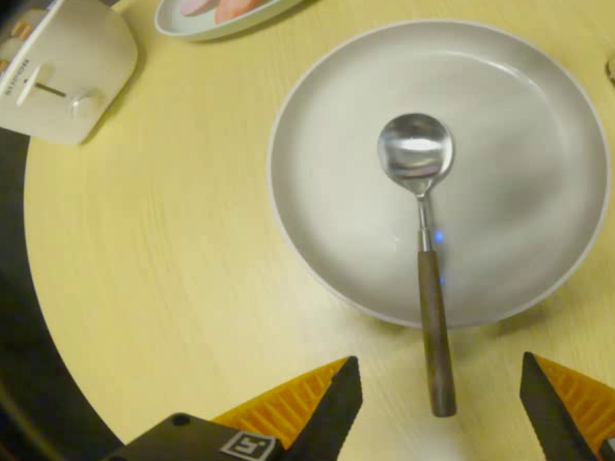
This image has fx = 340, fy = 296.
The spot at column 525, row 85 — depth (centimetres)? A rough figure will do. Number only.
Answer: 18
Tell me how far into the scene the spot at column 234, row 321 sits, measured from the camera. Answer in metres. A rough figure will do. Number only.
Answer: 0.25
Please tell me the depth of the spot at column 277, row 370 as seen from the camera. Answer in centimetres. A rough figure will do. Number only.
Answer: 24
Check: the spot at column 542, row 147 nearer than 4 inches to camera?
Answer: No.
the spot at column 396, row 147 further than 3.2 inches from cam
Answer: Yes.
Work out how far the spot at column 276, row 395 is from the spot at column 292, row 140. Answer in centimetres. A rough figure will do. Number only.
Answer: 17
